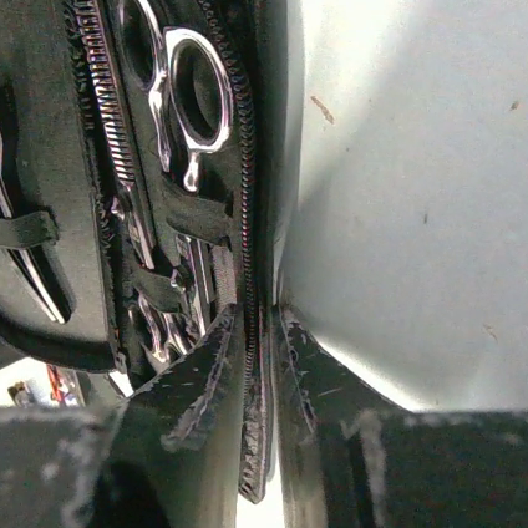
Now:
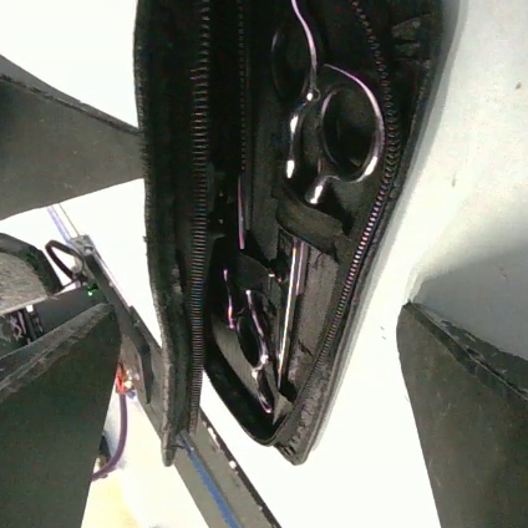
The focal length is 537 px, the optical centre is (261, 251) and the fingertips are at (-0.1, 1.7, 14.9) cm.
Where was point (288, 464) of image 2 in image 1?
[250, 504]
